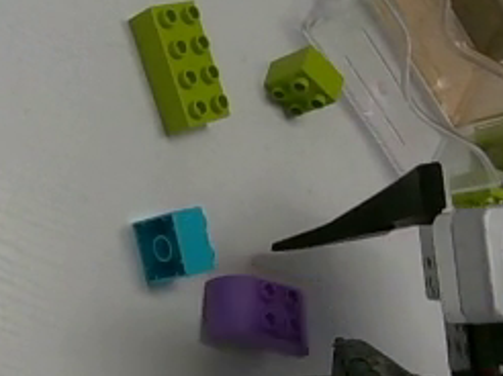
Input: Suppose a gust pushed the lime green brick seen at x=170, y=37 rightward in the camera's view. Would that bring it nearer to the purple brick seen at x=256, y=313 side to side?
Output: yes
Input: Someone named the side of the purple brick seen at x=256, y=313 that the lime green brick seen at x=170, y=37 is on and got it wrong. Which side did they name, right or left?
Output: right
